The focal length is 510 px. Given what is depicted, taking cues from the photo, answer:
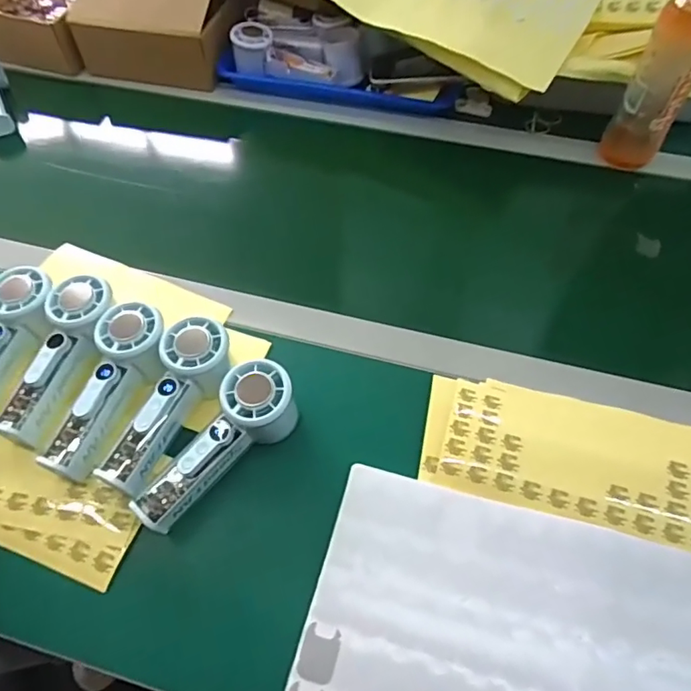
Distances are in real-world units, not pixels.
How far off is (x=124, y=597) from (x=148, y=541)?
1.64 inches

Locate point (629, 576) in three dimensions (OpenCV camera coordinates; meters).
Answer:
(0.208, 0.170, 0.375)

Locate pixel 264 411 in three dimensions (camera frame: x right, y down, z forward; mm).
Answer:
(-64, 53, 408)

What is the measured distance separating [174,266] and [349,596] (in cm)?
107.4

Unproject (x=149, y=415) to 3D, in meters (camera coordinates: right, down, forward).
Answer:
(-0.157, 0.057, 0.412)

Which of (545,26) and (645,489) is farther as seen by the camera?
(545,26)

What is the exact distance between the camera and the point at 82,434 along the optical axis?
413 millimetres

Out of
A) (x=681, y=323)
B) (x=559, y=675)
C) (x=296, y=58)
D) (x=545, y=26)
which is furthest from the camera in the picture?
(x=681, y=323)

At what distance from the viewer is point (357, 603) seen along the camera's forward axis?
14.74 inches

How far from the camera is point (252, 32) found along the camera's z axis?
69.8cm

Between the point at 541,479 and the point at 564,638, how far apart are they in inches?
4.47

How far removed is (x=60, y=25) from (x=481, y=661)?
0.867 m

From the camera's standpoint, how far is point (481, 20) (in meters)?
0.608

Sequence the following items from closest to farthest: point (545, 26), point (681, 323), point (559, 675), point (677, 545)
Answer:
point (559, 675) → point (677, 545) → point (545, 26) → point (681, 323)

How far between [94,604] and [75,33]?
707 mm

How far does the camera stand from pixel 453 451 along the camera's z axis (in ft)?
1.420

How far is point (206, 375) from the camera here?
0.451 meters

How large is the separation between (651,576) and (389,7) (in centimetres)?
64.5

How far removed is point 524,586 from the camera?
1.238 ft

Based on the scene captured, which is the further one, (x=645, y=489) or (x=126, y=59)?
(x=126, y=59)

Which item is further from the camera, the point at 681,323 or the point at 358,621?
the point at 681,323

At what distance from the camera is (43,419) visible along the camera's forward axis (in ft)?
1.409

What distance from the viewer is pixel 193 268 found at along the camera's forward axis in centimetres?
130.0
